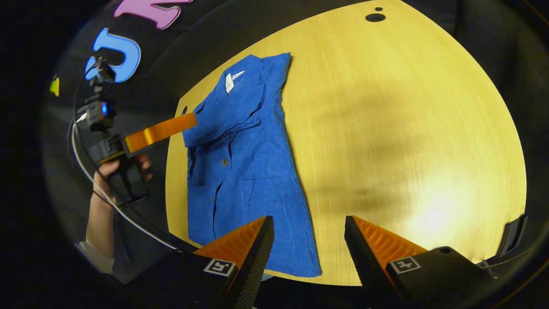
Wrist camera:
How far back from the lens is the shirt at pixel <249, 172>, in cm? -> Around 36.3 cm.
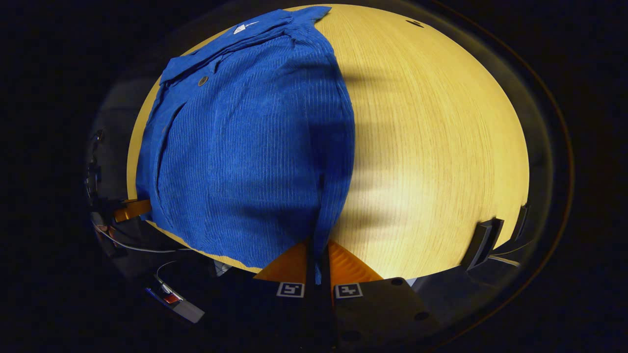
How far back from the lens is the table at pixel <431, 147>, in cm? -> Around 11.2 cm.
